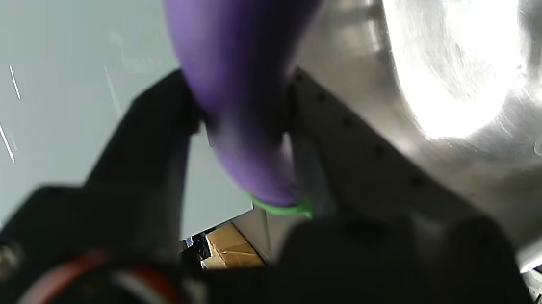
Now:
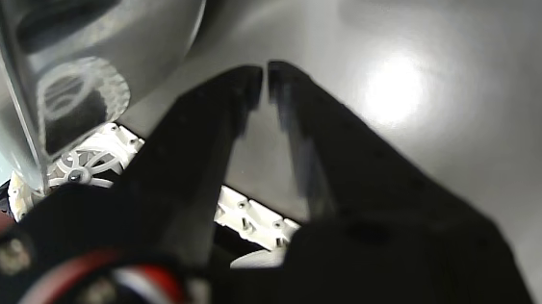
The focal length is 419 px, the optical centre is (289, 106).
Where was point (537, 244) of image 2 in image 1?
out of view
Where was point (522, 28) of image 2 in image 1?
out of view
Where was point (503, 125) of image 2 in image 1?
out of view
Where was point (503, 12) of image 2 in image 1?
out of view
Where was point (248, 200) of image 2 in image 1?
out of view
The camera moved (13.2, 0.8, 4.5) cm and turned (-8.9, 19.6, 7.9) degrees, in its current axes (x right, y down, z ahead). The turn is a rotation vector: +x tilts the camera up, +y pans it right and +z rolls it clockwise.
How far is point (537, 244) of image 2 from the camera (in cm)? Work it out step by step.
Same point in image 1: out of view, so can't triangulate
Estimated depth ≈ 14.2 cm
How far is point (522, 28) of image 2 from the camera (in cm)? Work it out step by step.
Same point in image 1: out of view, so can't triangulate
Estimated depth ≈ 10.8 cm
